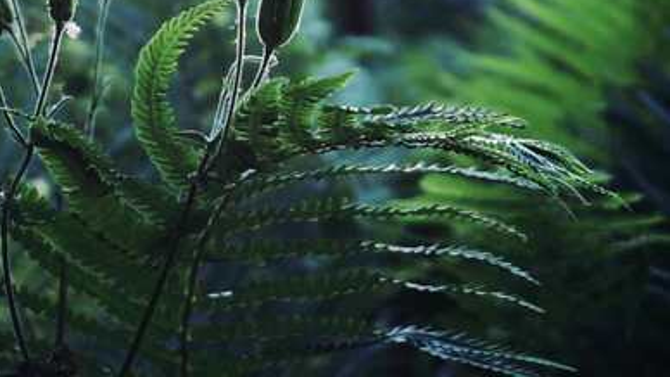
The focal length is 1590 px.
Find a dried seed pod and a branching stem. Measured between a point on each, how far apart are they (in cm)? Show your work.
Dried seed pod: pixel (277, 0), depth ≈ 32.3 cm
Branching stem: pixel (6, 251), depth ≈ 31.7 cm
Difference in the image plane ≈ 7.4 cm
Depth difference = 32.3 - 31.7 = 0.6 cm
Distance = √(difference in the image plane² + depth difference²) = √(7.4² + 0.6²) = 7.4 cm
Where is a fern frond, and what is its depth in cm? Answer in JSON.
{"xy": [156, 92], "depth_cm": 32.6}
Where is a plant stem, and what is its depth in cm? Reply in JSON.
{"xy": [90, 135], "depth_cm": 37.0}
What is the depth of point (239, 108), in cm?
32.1
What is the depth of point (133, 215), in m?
0.34
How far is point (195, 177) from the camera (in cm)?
32.5
